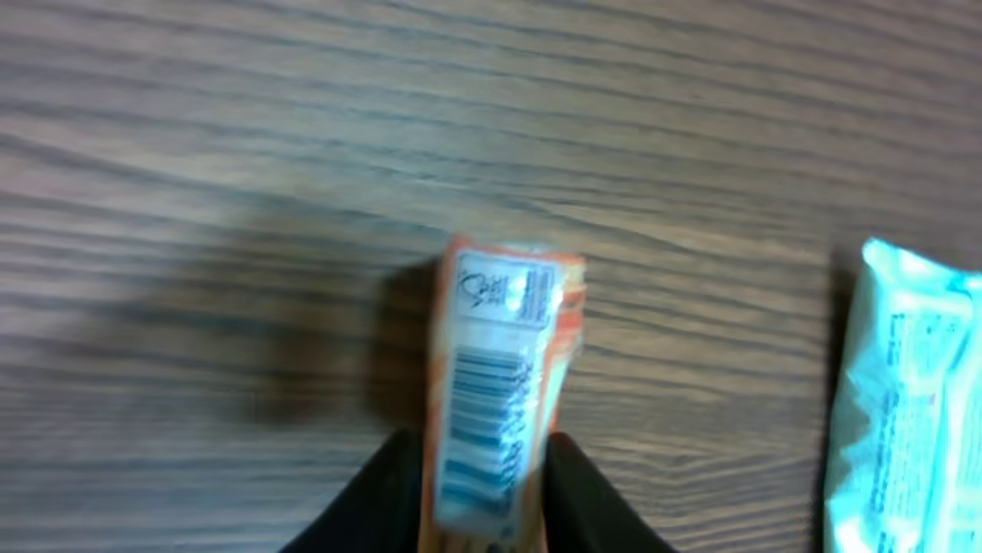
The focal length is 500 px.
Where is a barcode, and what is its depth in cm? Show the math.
Position in the image: (488, 398)
Endpoints: (448, 439), (526, 447)
Size in pixels = √((526 - 448)² + (447 - 439)²) = 78 px
Actual size ≈ 1.2 cm
Distance from the camera = focal length · actual size / size in pixels = 500 · 1.2 / 78 = 7.7 cm
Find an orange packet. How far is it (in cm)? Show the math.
Position in the image: (507, 331)
Endpoints: (428, 393), (556, 406)
Size in pixels = √((556 - 428)² + (406 - 393)²) = 129 px
Actual size ≈ 2.1 cm
Distance from the camera = focal length · actual size / size in pixels = 500 · 2.1 / 129 = 8.1 cm
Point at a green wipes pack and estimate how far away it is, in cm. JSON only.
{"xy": [906, 444], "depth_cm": 16.1}
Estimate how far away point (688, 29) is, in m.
0.158
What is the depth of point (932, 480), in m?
0.164
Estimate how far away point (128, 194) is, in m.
0.111
